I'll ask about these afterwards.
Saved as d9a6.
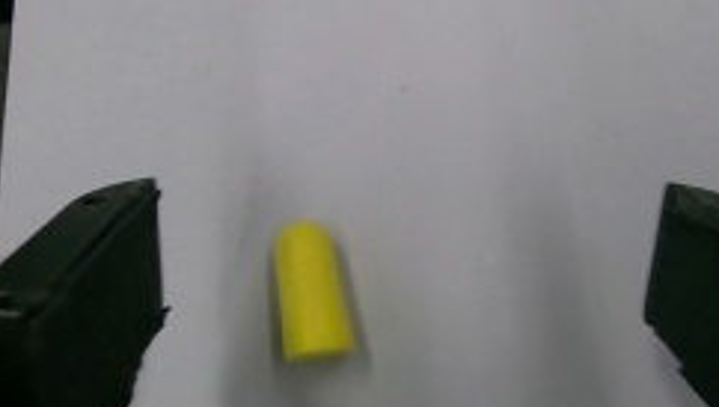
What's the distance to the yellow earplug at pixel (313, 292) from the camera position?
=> 115 mm
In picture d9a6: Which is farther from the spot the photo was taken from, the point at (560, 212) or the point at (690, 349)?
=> The point at (560, 212)
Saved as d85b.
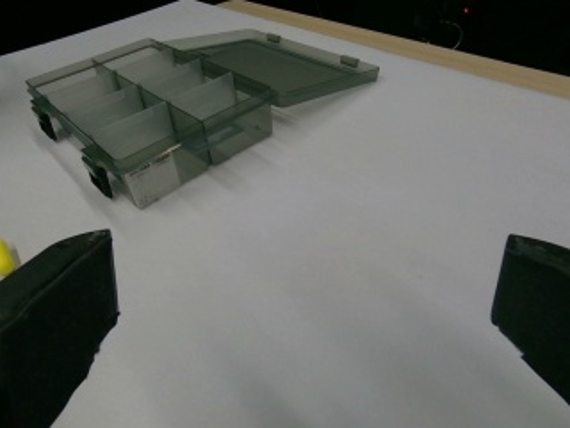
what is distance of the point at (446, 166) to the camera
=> 276 mm
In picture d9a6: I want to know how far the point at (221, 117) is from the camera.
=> 134 mm
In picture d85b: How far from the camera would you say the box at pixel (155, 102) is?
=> 307 mm
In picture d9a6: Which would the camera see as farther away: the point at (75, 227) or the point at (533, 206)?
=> The point at (533, 206)
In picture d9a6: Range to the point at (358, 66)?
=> 135 mm
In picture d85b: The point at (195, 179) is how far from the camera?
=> 283 mm
